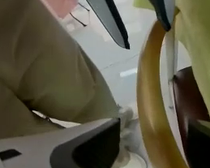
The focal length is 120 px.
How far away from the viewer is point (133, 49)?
3.836 ft

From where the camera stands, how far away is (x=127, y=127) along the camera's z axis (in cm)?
79.5

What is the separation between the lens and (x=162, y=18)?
0.441 ft

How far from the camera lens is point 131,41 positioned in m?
1.241

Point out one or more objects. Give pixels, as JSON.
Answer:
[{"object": "rail", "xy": [154, 95]}]

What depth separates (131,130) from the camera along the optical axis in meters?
0.782

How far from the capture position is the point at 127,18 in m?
1.483
